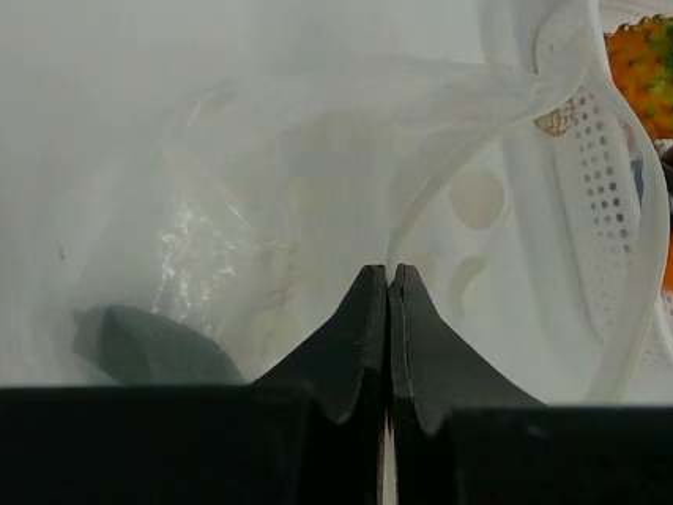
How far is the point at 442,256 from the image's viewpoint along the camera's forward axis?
1.431 ft

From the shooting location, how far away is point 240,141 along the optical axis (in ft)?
1.244

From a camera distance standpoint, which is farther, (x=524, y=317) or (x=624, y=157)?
(x=524, y=317)

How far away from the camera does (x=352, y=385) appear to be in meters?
0.079

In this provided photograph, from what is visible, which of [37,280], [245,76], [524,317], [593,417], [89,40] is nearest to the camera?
[593,417]

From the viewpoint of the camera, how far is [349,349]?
0.094 meters

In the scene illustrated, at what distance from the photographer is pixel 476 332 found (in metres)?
0.442

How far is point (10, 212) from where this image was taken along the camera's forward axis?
1.051 ft

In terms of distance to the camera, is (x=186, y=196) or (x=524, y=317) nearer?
(x=186, y=196)

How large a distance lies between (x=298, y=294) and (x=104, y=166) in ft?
0.435

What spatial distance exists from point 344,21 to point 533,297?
25.1cm

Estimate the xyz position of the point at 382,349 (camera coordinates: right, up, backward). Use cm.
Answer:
(0.7, -1.5, -9.6)

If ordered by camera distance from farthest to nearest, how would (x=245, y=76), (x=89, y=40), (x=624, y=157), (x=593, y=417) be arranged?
1. (x=624, y=157)
2. (x=245, y=76)
3. (x=89, y=40)
4. (x=593, y=417)

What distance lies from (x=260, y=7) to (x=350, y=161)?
0.117 m

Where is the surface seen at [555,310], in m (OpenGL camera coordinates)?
(0.174, -0.046, -0.480)

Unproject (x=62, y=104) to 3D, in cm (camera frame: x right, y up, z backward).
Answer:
(-14.7, 8.0, -33.6)

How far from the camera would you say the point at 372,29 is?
433mm

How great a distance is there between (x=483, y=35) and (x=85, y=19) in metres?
0.297

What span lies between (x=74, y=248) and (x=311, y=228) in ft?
0.445

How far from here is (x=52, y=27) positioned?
1.109 ft

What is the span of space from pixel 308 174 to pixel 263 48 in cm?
8.7

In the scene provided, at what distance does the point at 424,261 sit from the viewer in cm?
42.9

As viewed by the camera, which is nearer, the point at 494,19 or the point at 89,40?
the point at 89,40
